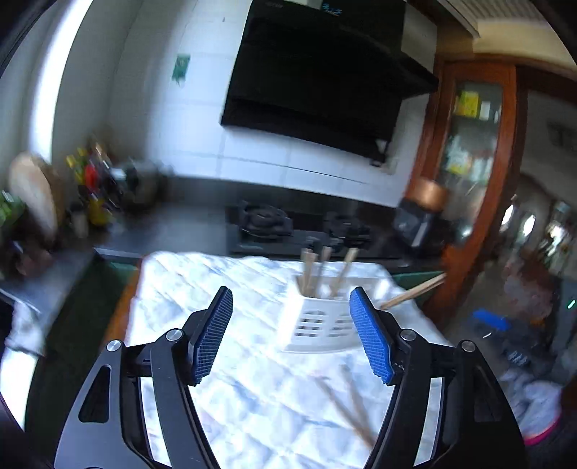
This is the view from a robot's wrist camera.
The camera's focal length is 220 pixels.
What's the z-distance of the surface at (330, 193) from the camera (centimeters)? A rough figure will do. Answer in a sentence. From the viewpoint of this photo, the surface at (330, 193) is 122 centimetres away.
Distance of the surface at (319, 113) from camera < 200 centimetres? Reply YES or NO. YES
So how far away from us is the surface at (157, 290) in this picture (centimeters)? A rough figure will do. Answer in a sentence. The surface at (157, 290) appears at a camera distance of 41 centimetres.
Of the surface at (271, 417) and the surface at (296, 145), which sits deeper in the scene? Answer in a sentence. Looking at the surface at (271, 417) and the surface at (296, 145), the one further back is the surface at (296, 145).
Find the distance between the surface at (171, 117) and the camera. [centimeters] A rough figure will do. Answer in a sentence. The z-distance from the camera to the surface at (171, 117) is 82 centimetres.
